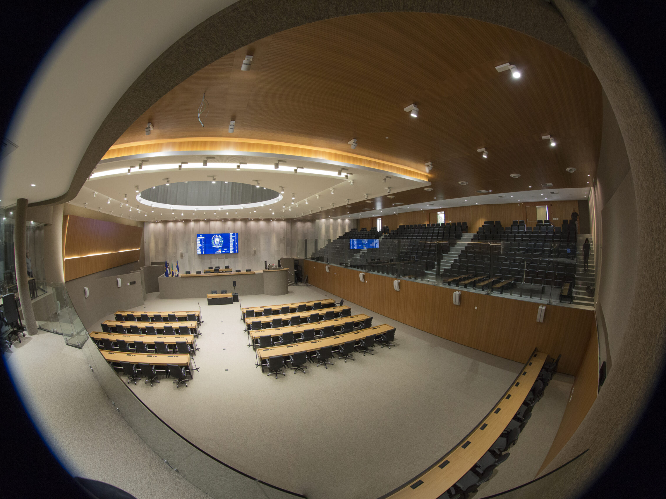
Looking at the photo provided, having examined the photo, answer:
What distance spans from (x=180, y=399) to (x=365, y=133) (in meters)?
6.84

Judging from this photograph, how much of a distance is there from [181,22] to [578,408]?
19.5 feet

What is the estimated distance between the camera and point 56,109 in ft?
6.47

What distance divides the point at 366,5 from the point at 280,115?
9.50ft

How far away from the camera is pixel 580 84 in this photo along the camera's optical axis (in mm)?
2991

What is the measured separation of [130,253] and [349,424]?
1805 centimetres

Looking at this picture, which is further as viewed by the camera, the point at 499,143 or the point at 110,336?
the point at 110,336

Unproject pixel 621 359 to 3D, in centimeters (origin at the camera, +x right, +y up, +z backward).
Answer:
(162, -62, -132)

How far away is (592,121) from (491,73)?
94.8 inches

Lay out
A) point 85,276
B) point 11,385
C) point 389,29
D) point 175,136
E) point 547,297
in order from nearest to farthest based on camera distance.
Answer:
point 11,385 < point 389,29 < point 175,136 < point 547,297 < point 85,276

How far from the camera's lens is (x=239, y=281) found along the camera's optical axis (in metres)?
16.2

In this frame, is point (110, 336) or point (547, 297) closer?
point (547, 297)

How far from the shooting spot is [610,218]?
161 inches

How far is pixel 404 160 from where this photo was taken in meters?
6.62

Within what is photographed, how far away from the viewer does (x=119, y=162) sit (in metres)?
5.59

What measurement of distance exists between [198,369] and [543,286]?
9.40 m

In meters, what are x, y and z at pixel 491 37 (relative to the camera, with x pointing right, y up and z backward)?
(1.61, 2.15, -2.43)

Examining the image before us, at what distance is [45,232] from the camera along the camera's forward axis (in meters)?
7.44

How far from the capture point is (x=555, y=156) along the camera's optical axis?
5.48 metres

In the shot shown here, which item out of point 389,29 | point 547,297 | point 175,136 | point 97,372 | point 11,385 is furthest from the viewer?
point 547,297

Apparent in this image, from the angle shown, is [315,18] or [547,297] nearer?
[315,18]

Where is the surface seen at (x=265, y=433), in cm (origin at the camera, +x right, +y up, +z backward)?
(-114, -316, -423)

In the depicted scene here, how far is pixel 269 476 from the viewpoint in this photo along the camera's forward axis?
3404mm
